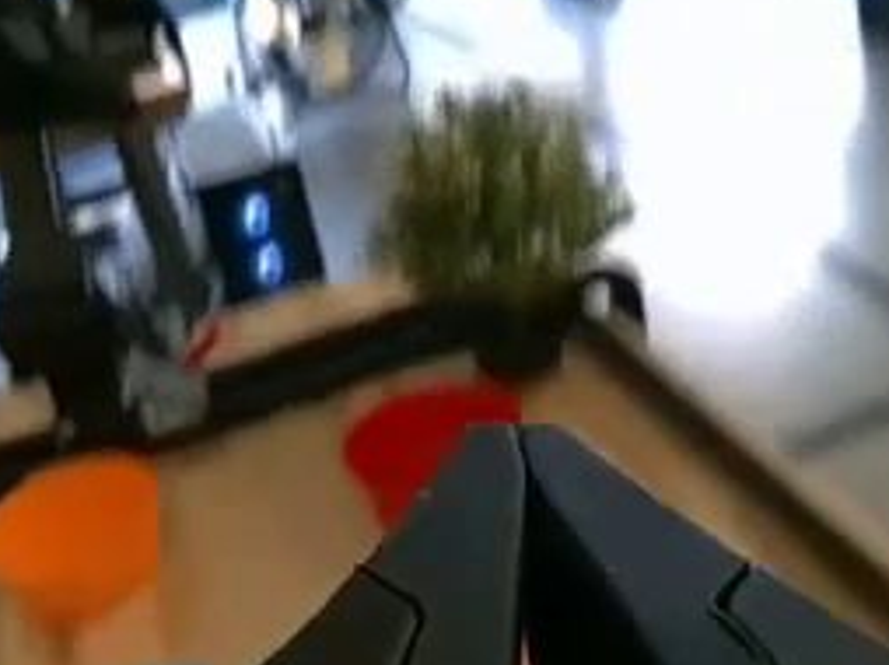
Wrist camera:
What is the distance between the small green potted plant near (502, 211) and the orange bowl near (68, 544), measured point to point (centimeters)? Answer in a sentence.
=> The small green potted plant near (502, 211) and the orange bowl near (68, 544) are 35.5 cm apart.
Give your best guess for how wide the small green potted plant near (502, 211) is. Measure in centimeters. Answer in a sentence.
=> In reality, the small green potted plant near (502, 211) is 14.1 cm wide.
